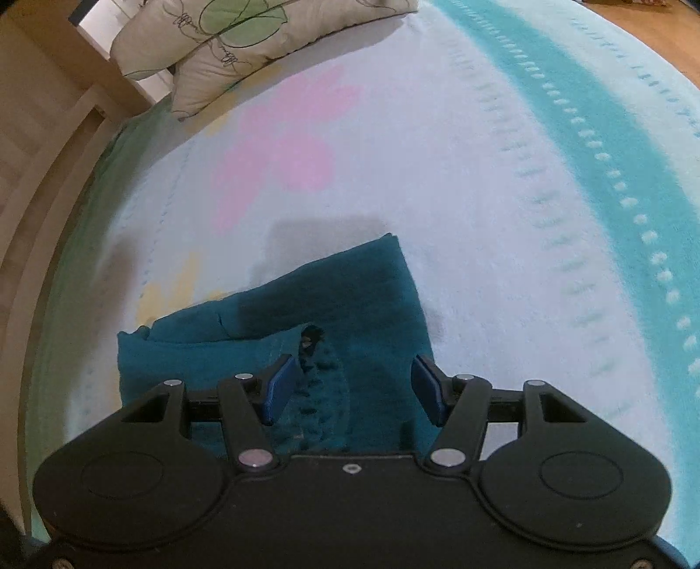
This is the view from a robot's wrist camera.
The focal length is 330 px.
which nearer pixel (422, 19) vs pixel (251, 263):
pixel (251, 263)
which nearer pixel (551, 413) vs pixel (407, 179):
pixel (551, 413)
which nearer pixel (329, 134) vs pixel (391, 24):
pixel (329, 134)
estimated 3D distance, pixel (530, 88) to pixel (407, 179) (millimetres):
169
pixel (530, 88) distance from lens (millimetres):
247
